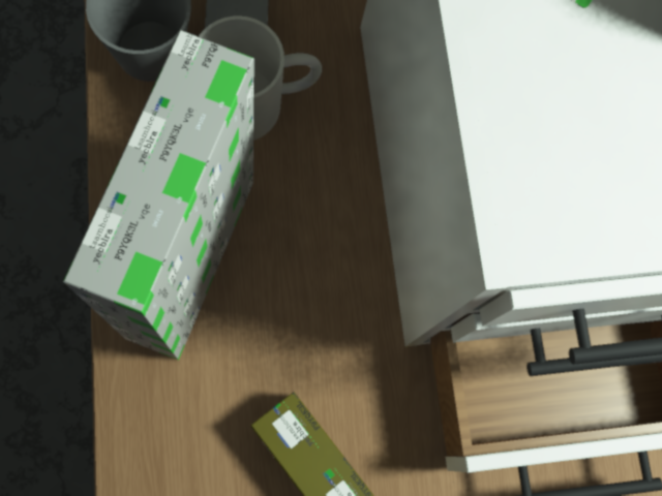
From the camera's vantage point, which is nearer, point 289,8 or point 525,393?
point 525,393

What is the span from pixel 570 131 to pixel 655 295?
116 millimetres

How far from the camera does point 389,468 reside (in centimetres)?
78.0

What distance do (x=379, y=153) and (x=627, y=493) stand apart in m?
0.372

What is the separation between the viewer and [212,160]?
56.1 cm

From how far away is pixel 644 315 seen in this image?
0.676m

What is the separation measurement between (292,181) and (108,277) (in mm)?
333

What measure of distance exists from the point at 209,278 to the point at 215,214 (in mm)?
126

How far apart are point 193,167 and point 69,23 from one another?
136.9 centimetres

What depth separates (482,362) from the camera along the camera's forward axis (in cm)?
79.3

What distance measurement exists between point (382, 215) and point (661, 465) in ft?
1.115

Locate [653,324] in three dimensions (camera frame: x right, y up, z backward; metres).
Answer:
(0.293, -0.070, -0.807)

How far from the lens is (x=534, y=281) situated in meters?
0.533

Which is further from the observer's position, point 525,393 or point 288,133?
point 288,133

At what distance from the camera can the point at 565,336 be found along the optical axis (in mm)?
806

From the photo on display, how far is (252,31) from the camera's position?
773mm

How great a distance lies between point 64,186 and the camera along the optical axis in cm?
169.6

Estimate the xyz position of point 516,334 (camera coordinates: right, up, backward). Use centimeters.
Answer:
(14.7, -6.8, -69.9)

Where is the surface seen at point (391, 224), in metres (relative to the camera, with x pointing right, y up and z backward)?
(0.056, 0.022, -0.815)

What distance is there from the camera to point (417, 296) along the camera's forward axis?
2.397 ft
